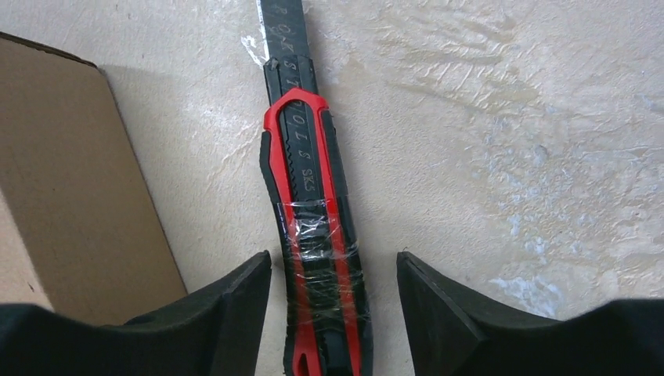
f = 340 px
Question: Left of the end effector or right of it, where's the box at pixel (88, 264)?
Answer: Left, as far as I can tell.

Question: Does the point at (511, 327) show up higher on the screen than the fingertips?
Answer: No.

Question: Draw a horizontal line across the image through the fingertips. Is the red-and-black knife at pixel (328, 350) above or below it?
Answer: The red-and-black knife at pixel (328, 350) appears below the fingertips in the image.

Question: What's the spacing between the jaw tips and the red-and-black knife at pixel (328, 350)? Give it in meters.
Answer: 0.039 m, roughly.

